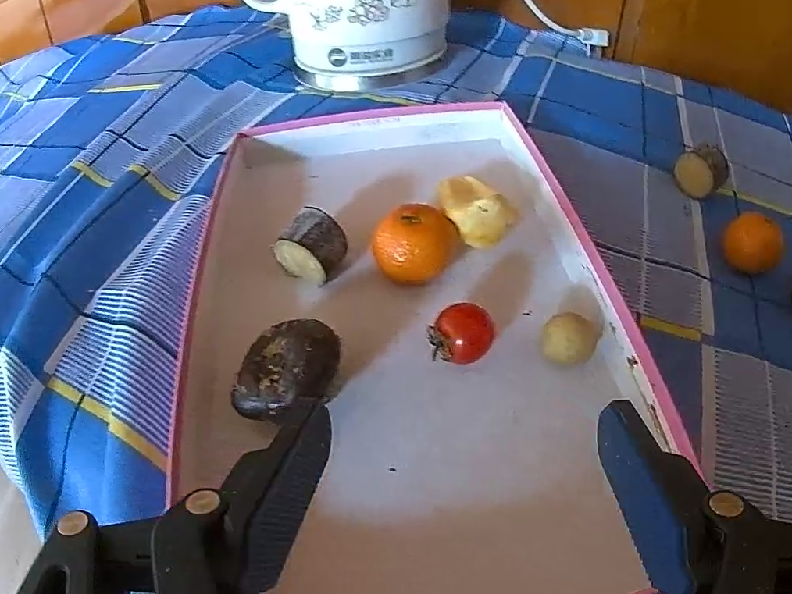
Consider two statements: the small tan fruit located at 569,337 is to the right of the dark brown fruit located at 284,368, and the small tan fruit located at 569,337 is to the left of the dark brown fruit located at 284,368. Which statement holds, the second claim or the first claim?
the first claim
Suppose the camera faces due south. Is the red tomato located at 462,332 on the east or west side of the dark brown fruit located at 284,368?
west
